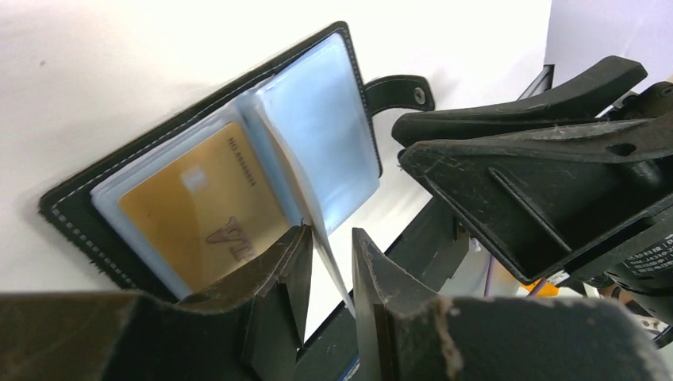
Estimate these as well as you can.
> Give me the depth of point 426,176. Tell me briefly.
Approximately 5.8 in.
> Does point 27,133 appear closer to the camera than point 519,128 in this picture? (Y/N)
Y.
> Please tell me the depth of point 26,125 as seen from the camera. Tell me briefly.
Looks like 3.8 in.
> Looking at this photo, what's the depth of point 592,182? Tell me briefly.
Estimated at 5.5 in.
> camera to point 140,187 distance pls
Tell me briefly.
Roughly 4.7 in.
